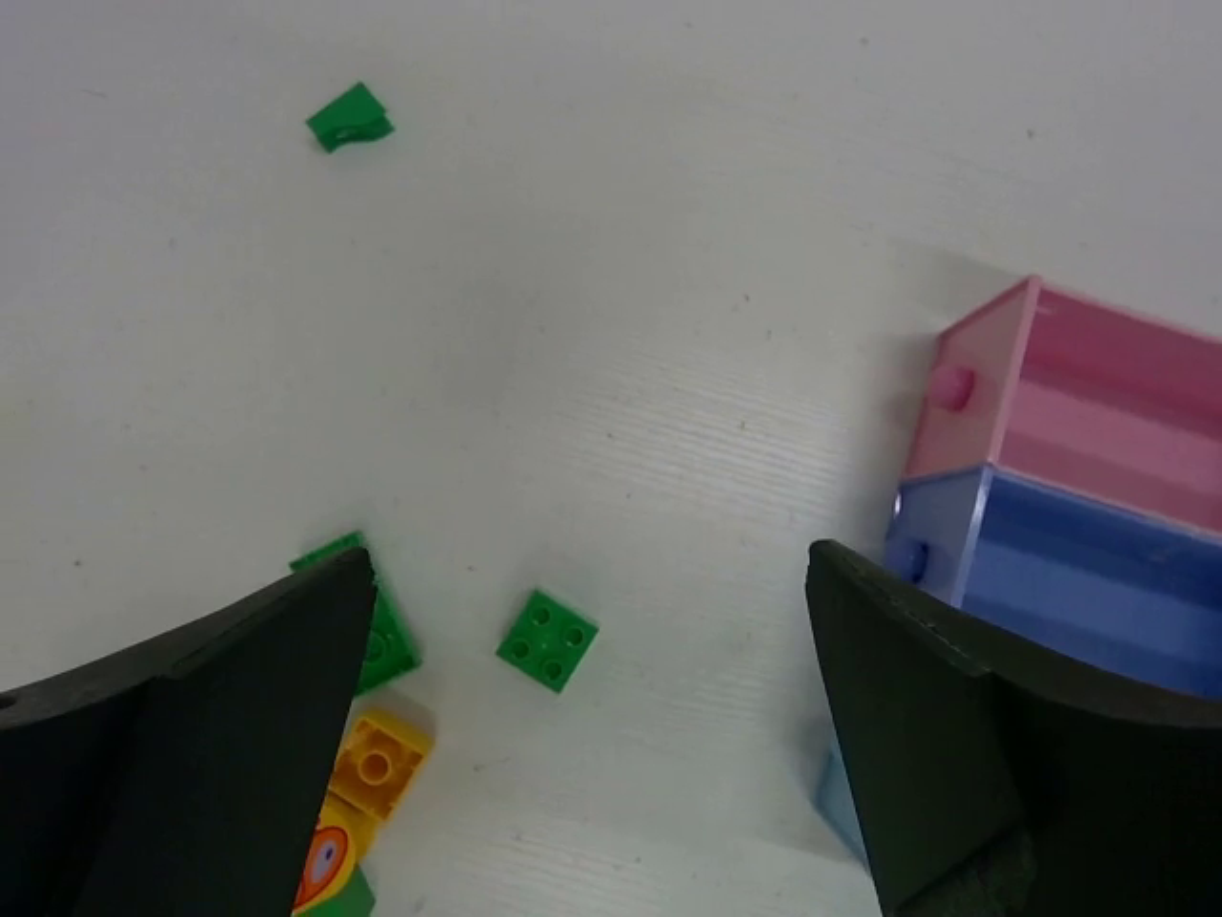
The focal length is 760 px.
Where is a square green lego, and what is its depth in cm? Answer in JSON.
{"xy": [548, 639], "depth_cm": 31.5}
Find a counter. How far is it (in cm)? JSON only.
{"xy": [631, 344], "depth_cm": 34.3}
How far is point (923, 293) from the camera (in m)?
0.352
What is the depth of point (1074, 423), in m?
0.345
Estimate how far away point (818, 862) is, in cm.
32.2
